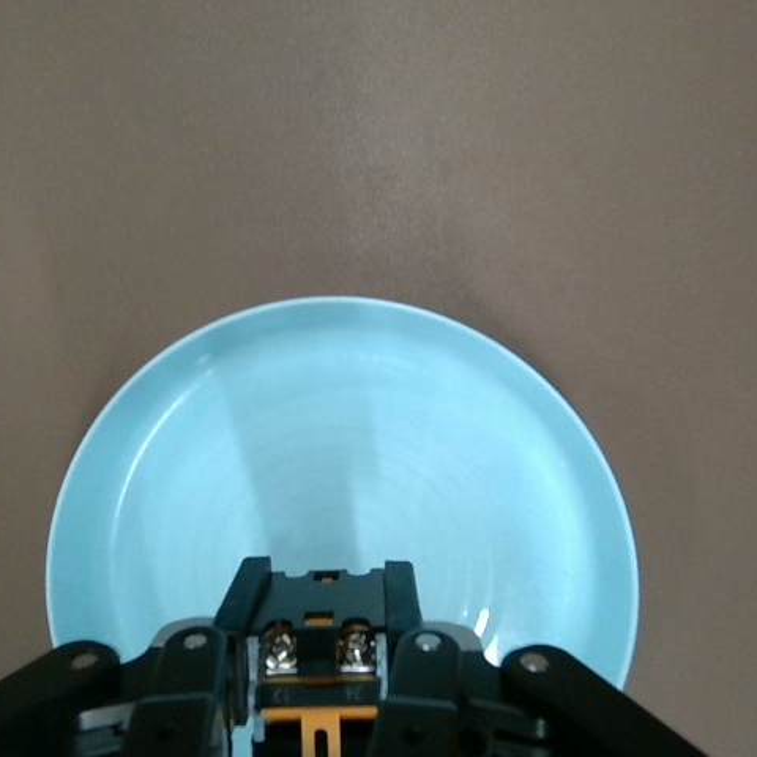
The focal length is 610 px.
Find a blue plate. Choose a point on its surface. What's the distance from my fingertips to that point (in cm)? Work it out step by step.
Where the fingertips would meet: at (326, 616), depth ≈ 16.4 cm
Blue plate: at (322, 432), depth ≈ 20.2 cm
Ahead = object depth − fingertip depth = 20.2 − 16.4 = 3.8 cm
Right of the fingertips ≈ -0.4 cm
Down from the fingertips ≈ -4.7 cm
Total distance = √(ahead² + right² + down²) = √(3.8² + (-0.4)² + (-4.7)²) = 6.1 cm
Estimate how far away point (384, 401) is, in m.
0.20
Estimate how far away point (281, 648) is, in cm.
12.9
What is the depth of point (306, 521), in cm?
20.4
